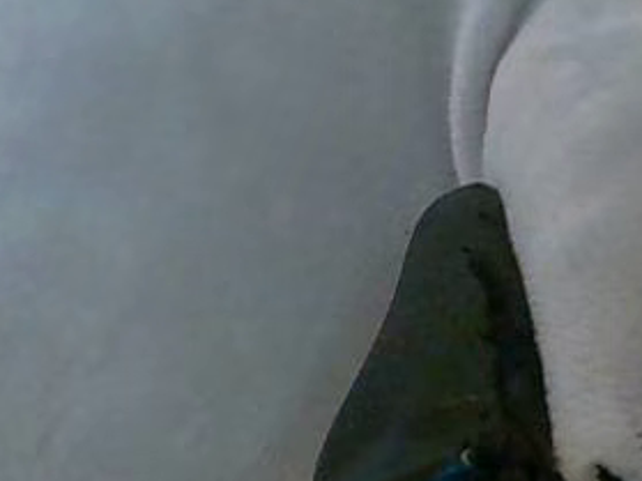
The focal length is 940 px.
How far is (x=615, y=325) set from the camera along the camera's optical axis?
0.209ft

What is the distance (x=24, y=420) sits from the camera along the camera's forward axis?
0.088 meters

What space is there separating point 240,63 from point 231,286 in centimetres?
2.8

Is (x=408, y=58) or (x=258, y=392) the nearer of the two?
(x=258, y=392)

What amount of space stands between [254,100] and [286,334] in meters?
0.029

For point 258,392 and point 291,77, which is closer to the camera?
point 258,392

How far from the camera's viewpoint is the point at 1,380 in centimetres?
8.9

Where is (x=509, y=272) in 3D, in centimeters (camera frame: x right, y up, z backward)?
(1.4, -0.2, -7.0)

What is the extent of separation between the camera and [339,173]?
0.339 feet

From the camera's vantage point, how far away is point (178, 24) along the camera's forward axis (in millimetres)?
109

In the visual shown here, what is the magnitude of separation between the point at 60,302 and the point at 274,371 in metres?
0.021

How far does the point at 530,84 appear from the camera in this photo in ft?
0.304

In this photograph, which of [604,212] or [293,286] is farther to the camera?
[293,286]

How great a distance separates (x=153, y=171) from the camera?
0.328 ft

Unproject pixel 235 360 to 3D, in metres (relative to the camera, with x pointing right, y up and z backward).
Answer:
(-0.008, -0.011, -0.090)

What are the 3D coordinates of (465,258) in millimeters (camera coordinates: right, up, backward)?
(11, -1, -71)

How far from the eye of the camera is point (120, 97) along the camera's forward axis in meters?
0.103

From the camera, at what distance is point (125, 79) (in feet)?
0.342

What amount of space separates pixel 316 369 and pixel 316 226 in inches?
0.66

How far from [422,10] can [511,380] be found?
66mm

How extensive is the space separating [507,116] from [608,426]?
3.9cm
